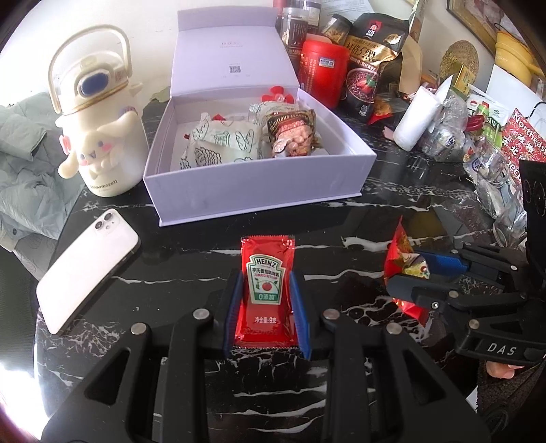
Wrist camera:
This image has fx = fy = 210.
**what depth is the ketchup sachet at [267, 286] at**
121 millimetres

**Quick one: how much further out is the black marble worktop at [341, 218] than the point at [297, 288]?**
111 millimetres

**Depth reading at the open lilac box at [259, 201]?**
197 millimetres

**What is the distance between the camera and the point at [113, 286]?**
141 millimetres

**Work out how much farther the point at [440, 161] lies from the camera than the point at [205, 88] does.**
45 millimetres

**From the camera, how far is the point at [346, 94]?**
388 millimetres

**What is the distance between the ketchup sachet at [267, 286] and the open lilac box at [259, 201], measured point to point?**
96 millimetres

